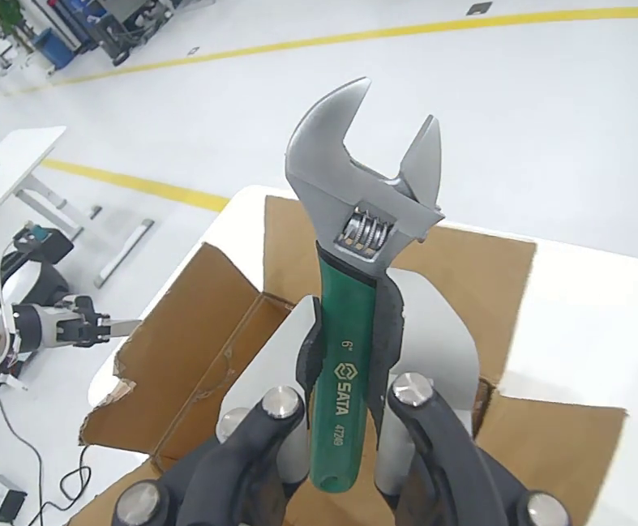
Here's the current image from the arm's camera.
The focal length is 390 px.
Along the camera's viewing axis, the adjustable wrench at (328,168) is 11 cm out.
Compared with the spot at (248,464), the spot at (573,71) is farther from the lens by 157 cm.
The depth of the spot at (315,51) is 280 cm.
Seen from the camera, the spot at (592,228) lies at a depth of 119 cm.
The Euclidean distance from the spot at (573,71) to the adjustable wrench at (328,168) measures 206 cm.
Measured from the camera, the spot at (66,425) is 170 cm away.
Given the spot at (383,60) and the spot at (468,181), the farther one from the lens is the spot at (383,60).
